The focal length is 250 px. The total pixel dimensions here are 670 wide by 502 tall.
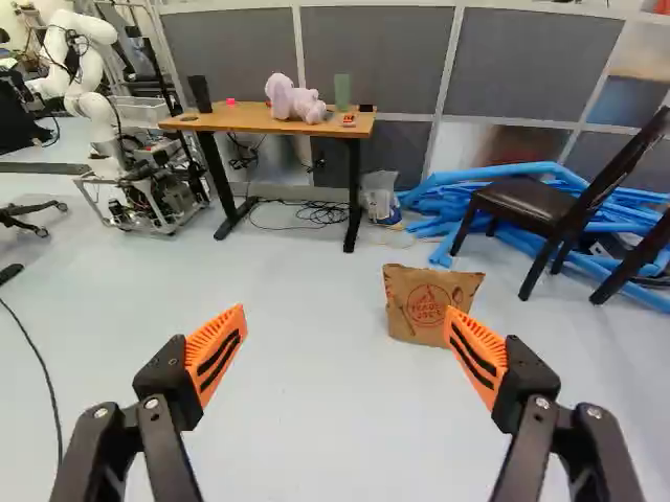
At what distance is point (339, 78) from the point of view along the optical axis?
1273 millimetres

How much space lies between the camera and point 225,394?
3.148 feet

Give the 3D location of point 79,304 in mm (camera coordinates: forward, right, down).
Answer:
(1268, -1379, 233)

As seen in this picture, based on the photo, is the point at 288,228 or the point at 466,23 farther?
the point at 288,228

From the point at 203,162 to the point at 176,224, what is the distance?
52.0cm

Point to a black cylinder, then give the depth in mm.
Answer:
(200,94), 1314 mm

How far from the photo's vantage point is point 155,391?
0.358 ft

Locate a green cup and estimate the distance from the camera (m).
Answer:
(342, 93), 1.319 m

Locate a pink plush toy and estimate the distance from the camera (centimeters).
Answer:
(298,101), 117.7 centimeters

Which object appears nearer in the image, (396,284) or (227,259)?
(396,284)

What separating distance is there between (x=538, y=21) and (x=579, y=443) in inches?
75.93

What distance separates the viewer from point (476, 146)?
1.655 meters

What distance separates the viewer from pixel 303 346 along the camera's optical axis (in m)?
1.110

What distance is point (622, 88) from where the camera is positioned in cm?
133.4

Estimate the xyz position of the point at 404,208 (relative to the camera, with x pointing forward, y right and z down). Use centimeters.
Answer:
(192.8, 46.5, -39.9)

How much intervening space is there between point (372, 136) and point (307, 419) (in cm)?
164.6

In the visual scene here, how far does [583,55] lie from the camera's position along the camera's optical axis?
50.47 inches

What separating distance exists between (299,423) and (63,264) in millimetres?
1789

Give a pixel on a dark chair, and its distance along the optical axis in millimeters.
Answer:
[523,204], 1156 millimeters

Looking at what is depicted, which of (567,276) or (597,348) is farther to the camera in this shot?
(567,276)

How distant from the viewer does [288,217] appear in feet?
6.288
